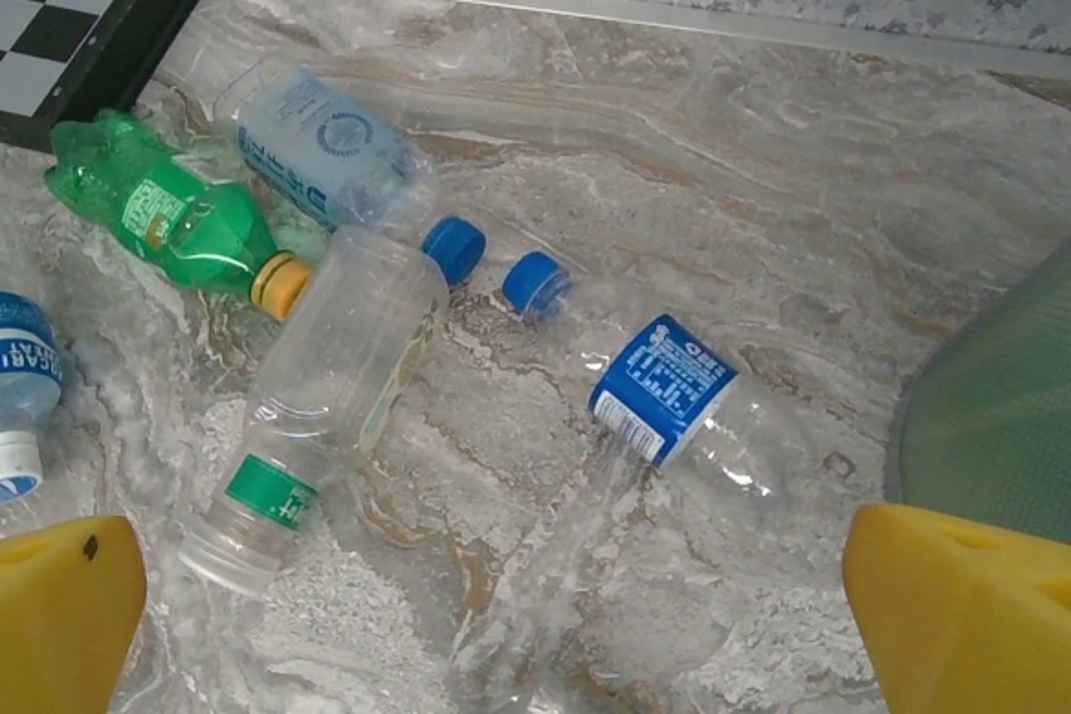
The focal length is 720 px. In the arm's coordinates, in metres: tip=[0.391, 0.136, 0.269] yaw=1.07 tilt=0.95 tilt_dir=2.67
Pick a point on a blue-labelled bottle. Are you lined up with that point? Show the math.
Blue-labelled bottle: at (686, 393)
Going straight down, the gripper lands at: (517, 636)
Offset right in the picture: about 0.074 m
Offset up in the picture: about 0.086 m
Picture right, in the arm's axes = (cos(yaw), sin(yaw)) = (cos(1.07), sin(1.07)) = (0.480, 0.877)
Picture up, in the arm's axes = (-sin(yaw), cos(yaw)) = (-0.877, 0.480)
Move = offset right * picture right + offset up * picture up = 0.074 * (0.480, 0.877) + 0.086 * (-0.877, 0.480) = (-0.040, 0.106) m
Goal = tip + move = (0.391, 0.136) + (-0.040, 0.106) = (0.351, 0.242) m
Distance to move = sqrt((-0.040)^2 + 0.106^2) = 0.113 m
Lined up (within 0.02 m)? 0.113 >= 0.02, so no
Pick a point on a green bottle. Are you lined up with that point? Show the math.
Green bottle: at (175, 210)
Going straight down, the gripper lands at: (517, 636)
Offset right in the picture: about -0.157 m
Offset up in the picture: about 0.183 m
Picture right, in the arm's axes = (cos(yaw), sin(yaw)) = (cos(1.07), sin(1.07)) = (0.480, 0.877)
Picture up, in the arm's axes = (-sin(yaw), cos(yaw)) = (-0.877, 0.480)
Move = offset right * picture right + offset up * picture up = -0.157 * (0.480, 0.877) + 0.183 * (-0.877, 0.480) = (-0.236, -0.050) m
Goal = tip + move = (0.391, 0.136) + (-0.236, -0.050) = (0.155, 0.086) m
Distance to move = sqrt((-0.236)^2 + (-0.050)^2) = 0.241 m
Lined up (within 0.02 m)? 0.241 >= 0.02, so no
